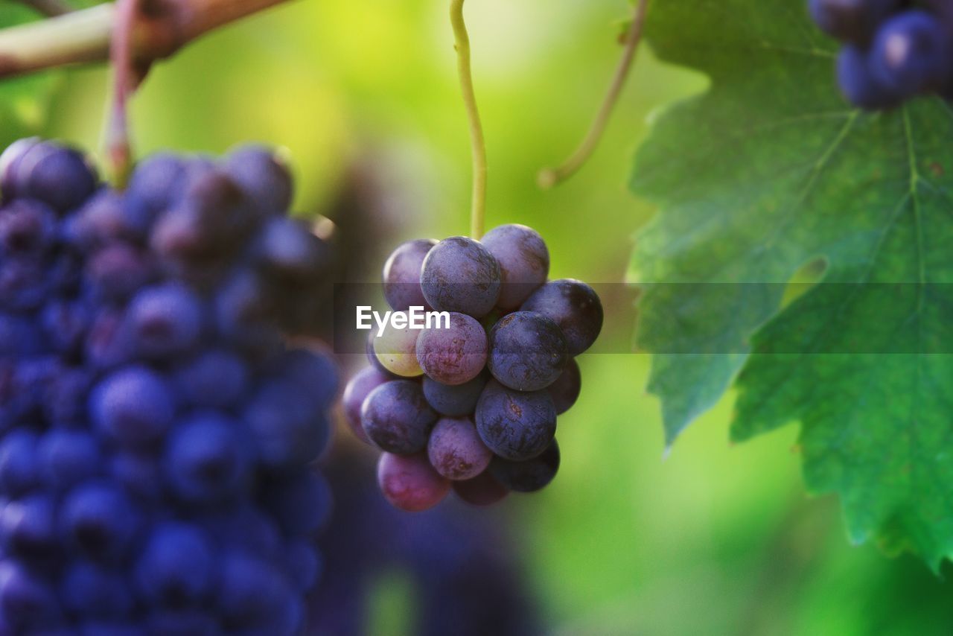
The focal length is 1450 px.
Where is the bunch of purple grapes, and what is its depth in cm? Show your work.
Pixel: (473, 368)
Endpoints: (421, 509), (527, 228)
Size in pixels = sqrt((527 - 421)**2 + (509 - 228)**2) = 300 px
True size ~ 5.2 cm
Depth = focal length * true size / size in pixels = 1450 * 5.2 / 300 = 25.1 cm
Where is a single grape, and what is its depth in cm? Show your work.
Pixel: (286, 424)
Endpoints: (259, 388), (312, 459)
Size in pixels = sqrt((312 - 259)**2 + (459 - 388)**2) = 89 px
True size ~ 1.7 cm
Depth = focal length * true size / size in pixels = 1450 * 1.7 / 89 = 27.7 cm
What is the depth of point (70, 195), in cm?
27.6
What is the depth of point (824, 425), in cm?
30.6
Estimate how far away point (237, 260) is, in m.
0.267
